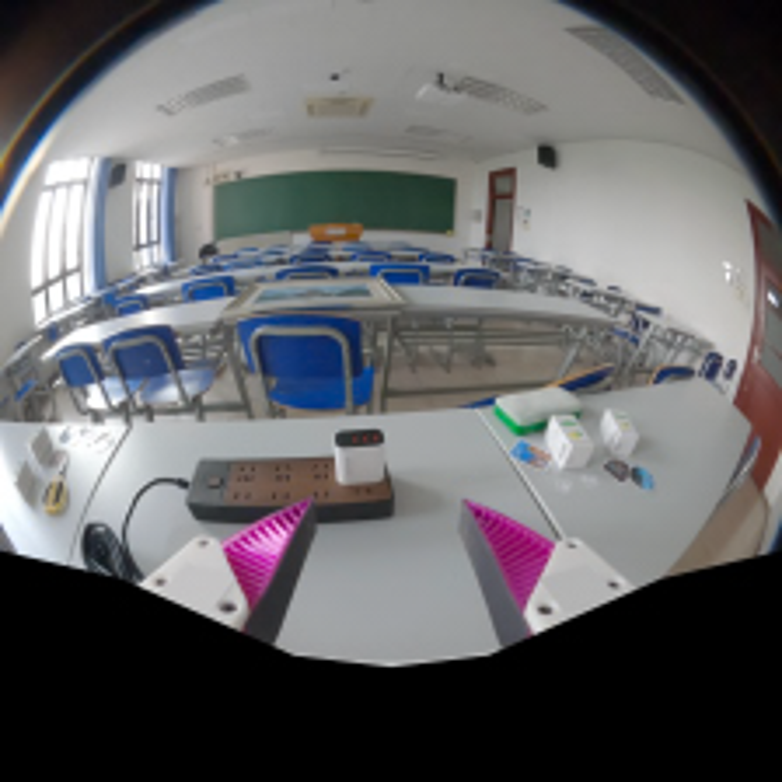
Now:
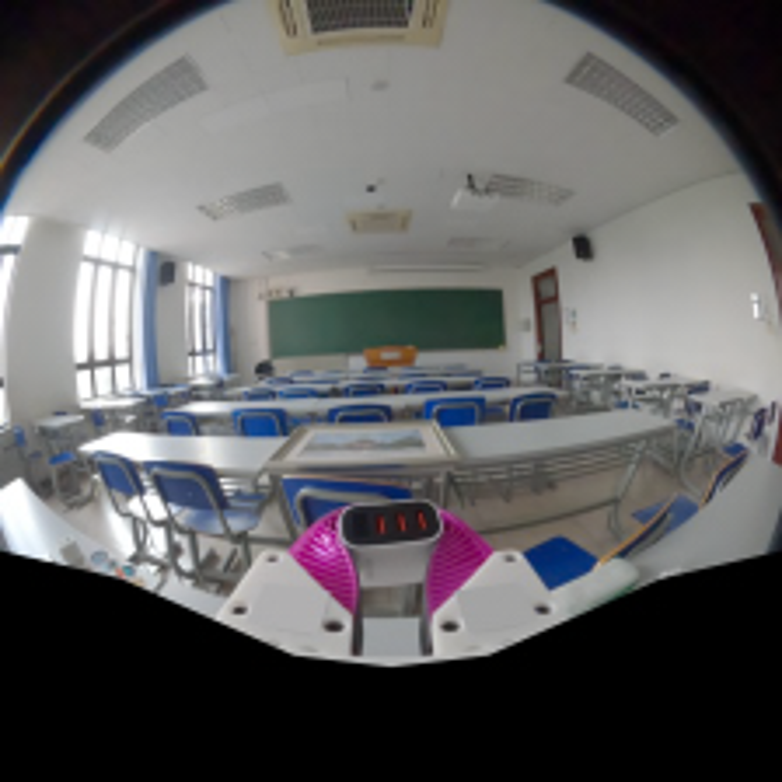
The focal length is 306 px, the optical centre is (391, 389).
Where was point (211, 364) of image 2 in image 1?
[155, 255]
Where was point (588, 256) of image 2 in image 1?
[551, 165]
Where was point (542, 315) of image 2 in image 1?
[495, 209]
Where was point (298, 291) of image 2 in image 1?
[245, 173]
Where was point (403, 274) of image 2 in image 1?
[355, 155]
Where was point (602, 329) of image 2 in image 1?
[555, 232]
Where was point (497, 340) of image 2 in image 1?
[445, 225]
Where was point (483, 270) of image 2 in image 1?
[439, 159]
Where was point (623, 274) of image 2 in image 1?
[585, 188]
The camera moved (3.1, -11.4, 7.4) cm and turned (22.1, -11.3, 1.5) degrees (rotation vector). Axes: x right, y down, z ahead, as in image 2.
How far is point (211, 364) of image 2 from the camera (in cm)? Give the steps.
Same point in image 1: (155, 255)
Lens distortion: too large to triangulate
Estimated depth ≈ 602.6 cm
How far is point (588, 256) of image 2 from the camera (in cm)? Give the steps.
Same point in image 1: (551, 165)
Lens distortion: too large to triangulate
Estimated depth ≈ 394.1 cm
